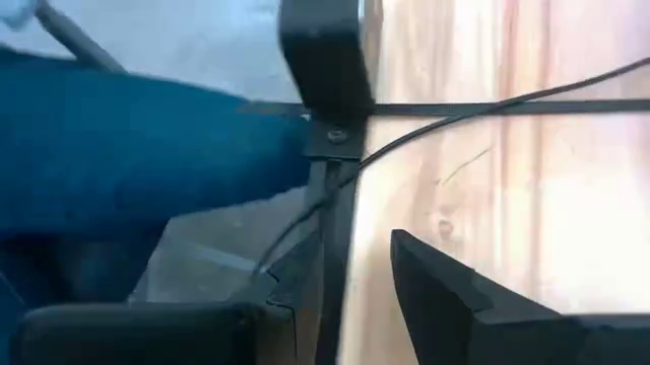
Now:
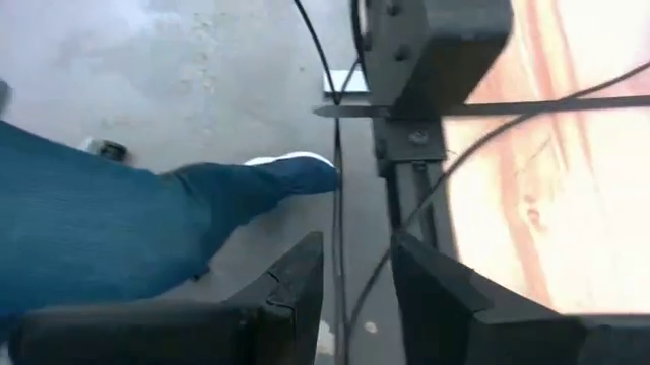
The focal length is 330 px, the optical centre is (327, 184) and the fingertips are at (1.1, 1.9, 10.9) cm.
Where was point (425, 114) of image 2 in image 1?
[347, 112]
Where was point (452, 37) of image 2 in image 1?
[299, 33]
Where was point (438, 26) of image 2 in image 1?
[287, 25]
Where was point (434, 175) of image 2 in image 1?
[345, 174]
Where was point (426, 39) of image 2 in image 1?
[281, 37]
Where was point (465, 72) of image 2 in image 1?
[343, 69]
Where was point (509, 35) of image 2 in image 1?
[363, 33]
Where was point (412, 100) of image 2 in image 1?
[318, 98]
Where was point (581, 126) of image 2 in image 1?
[538, 132]
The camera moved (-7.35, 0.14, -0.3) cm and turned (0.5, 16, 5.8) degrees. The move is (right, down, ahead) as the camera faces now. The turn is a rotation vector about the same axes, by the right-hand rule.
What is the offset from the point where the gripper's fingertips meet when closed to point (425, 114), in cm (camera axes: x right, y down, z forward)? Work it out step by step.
Match in image 1: (347, 112)
Lens distortion: small
Without the rotation = (347, 112) rotated by (-0.5, -16, -5.8) degrees = (246, 116)
Disparity in x = 246 − 425 = -179 px
Pixels from centre = 246 − 327 = -81 px
Depth = (focal length × move right − pixels from centre × move ahead) / disparity = (330 × (-7.35) − (-81) × (-0.3)) / (-179) = (-2425.5 − 24.3) / (-179) = -2449.8 / (-179) = 13.7 cm
Right of the camera = (x − centre x) × depth / focal length = (425 − 327) × 13.7 / 330 = 4.1 cm
Down from the camera = (y − centre y) × depth / focal length = (114 − 184) × 13.7 / 330 = -2.9 cm
Offset = (right, down, depth) − fingertips = (4.1, -2.9, 13.7) − (1.1, 1.9, 10.9) = (3.0, -4.8, 2.8) cm
Between the fingers? no
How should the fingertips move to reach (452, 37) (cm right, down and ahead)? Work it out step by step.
Match in image 1: (299, 33)
Lens distortion: small
Without the rotation = (299, 33) rotated by (-0.5, -16, -5.8) degrees = (185, 34)
Disparity in x = 185 − 452 = -267 px
Pixels from centre = 185 − 327 = -142 px
Depth = (focal length × move right − pixels from centre × move ahead) / disparity = (330 × (-7.35) − (-142) × (-0.3)) / (-267) = (-2425.5 − 42.6) / (-267) = -2468.1 / (-267) = 9.2 cm
Right of the camera = (x − centre x) × depth / focal length = (452 − 327) × 9.2 / 330 = 3.5 cm
Down from the camera = (y − centre y) × depth / focal length = (37 − 184) × 9.2 / 330 = -4.1 cm
Offset = (right, down, depth) − fingertips = (3.5, -4.1, 9.2) − (1.1, 1.9, 10.9) = (2.4, -6.0, -1.7) cm
Between the fingers? no
